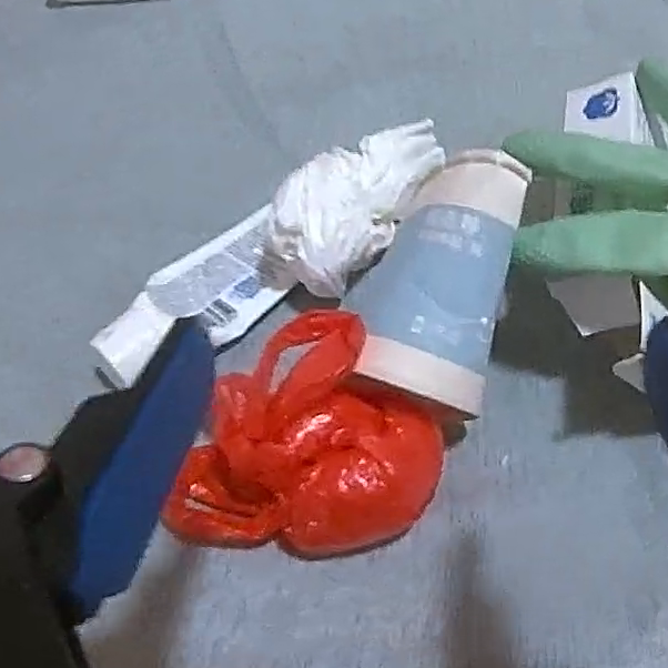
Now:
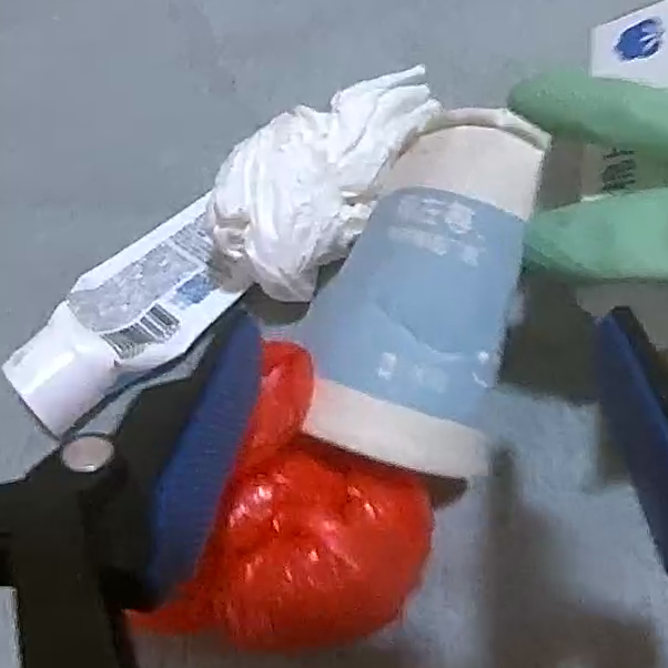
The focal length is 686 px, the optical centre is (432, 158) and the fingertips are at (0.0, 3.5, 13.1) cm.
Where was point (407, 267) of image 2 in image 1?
[433, 258]
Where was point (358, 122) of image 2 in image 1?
[384, 161]
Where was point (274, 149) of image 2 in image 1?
[320, 178]
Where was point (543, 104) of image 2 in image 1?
[527, 151]
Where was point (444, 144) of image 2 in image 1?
[459, 174]
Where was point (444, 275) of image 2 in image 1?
[459, 263]
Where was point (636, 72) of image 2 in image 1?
[598, 128]
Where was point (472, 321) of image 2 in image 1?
[477, 296]
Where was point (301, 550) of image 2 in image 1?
[353, 458]
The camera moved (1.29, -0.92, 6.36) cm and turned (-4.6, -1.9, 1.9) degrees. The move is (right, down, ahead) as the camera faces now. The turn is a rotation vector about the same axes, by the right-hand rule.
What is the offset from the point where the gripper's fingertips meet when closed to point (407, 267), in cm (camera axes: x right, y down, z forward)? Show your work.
In image 1: (433, 258)
Lens distortion: small
Without the rotation = (433, 258) rotated by (4.6, 1.9, -1.9) degrees = (458, 202)
Disparity in y = 202 − 267 = -65 px
Pixels from centre = 202 − 158 = 44 px
Depth = (focal length × move down − pixels from centre × move ahead) / disparity = (686 × (-0.92) − 44 × 6.36) / (-65) = (-631.12 − 279.84) / (-65) = -910.96 / (-65) = 14.0 cm
Right of the camera = (x − centre x) × depth / focal length = (407 − 432) × 14.0 / 686 = -0.5 cm
Down from the camera = (y − centre y) × depth / focal length = (267 − 158) × 14.0 / 686 = 2.2 cm
From the fingertips = (right, down, depth) − fingertips = (-0.5, 2.2, 14.0) − (0.0, 3.5, 13.1) = (-0.5, -1.3, 0.9) cm
Between the fingers? maybe
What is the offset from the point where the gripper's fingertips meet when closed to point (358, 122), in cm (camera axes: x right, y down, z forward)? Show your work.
In image 1: (384, 161)
Lens distortion: small
Without the rotation = (384, 161) rotated by (4.6, 1.9, -1.9) degrees = (406, 107)
Disparity in x = 406 − 358 = 48 px
Pixels from centre = 406 − 432 = -26 px
Depth = (focal length × move right − pixels from centre × move ahead) / disparity = (686 × 1.29 − (-26) × 6.36) / 48 = (884.94 − (-165.36)) / 48 = 1050.3 / 48 = 21.9 cm
Right of the camera = (x − centre x) × depth / focal length = (358 − 432) × 21.9 / 686 = -2.4 cm
Down from the camera = (y − centre y) × depth / focal length = (122 − 158) × 21.9 / 686 = -1.1 cm
From the fingertips = (right, down, depth) − fingertips = (-2.4, -1.1, 21.9) − (0.0, 3.5, 13.1) = (-2.4, -4.6, 8.8) cm
Between the fingers? no
